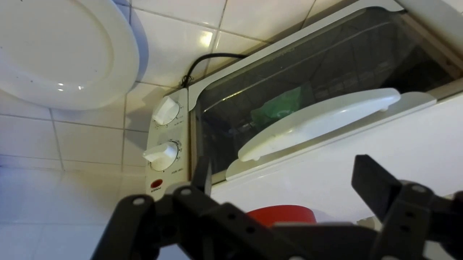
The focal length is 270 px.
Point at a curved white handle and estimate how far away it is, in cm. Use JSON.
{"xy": [338, 111], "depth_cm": 21.5}
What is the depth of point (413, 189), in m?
0.115
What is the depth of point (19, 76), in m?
0.356
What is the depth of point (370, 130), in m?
0.233
